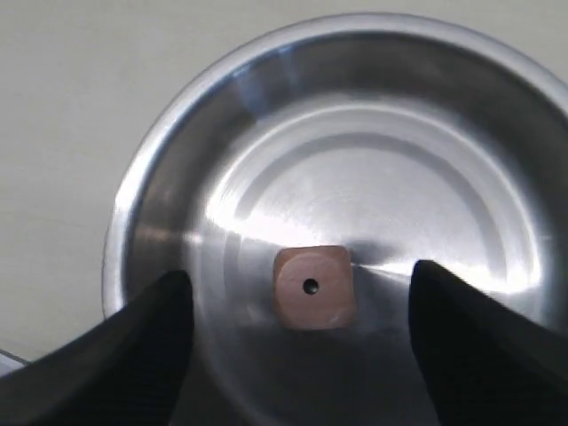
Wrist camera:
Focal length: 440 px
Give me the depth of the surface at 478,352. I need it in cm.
7.8

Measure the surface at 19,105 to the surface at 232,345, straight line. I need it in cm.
15.7

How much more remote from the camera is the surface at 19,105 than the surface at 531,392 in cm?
15.7

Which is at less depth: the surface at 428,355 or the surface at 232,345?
surface at 428,355

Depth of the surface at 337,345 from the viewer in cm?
17.9

